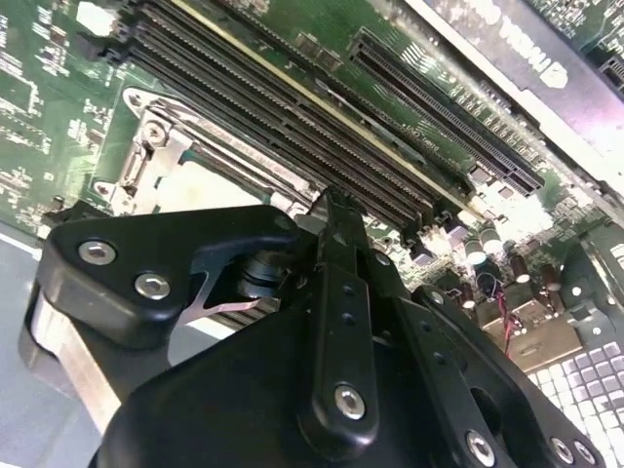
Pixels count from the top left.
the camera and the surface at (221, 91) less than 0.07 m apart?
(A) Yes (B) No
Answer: B
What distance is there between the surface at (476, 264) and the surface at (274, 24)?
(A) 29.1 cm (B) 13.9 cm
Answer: B
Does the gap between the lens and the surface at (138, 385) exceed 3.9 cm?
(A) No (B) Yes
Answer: B
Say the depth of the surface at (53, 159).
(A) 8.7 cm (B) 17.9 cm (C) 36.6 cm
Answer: B
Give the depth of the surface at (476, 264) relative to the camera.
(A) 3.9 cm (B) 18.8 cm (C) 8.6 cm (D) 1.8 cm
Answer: B
